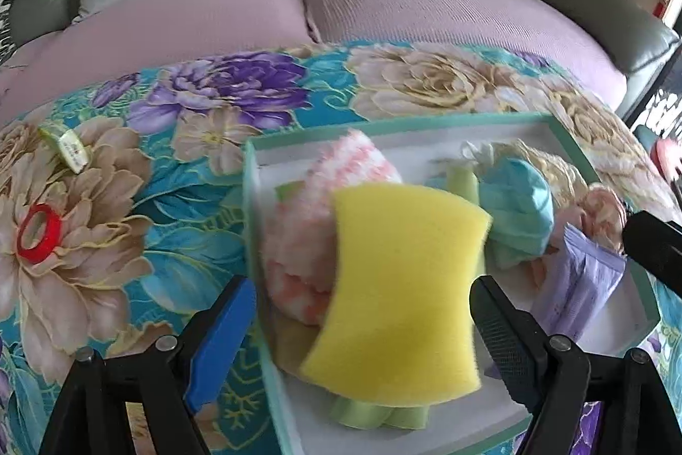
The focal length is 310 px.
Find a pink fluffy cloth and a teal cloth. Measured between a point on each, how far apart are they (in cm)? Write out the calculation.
Pink fluffy cloth: at (301, 231), depth ≈ 16.3 cm
Teal cloth: at (515, 193), depth ≈ 17.4 cm
Difference in the image plane ≈ 12.8 cm
Depth difference = 17.4 − 16.3 = 1.1 cm
Distance = √(difference in the image plane² + depth difference²) = √(12.8² + 1.1²) = 12.8 cm
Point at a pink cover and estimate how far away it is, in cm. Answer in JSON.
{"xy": [388, 5], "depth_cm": 46.9}
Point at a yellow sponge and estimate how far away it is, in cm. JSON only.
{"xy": [394, 343], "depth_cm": 11.4}
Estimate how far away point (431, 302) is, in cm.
12.2
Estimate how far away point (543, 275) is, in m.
0.188
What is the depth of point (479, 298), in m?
0.102
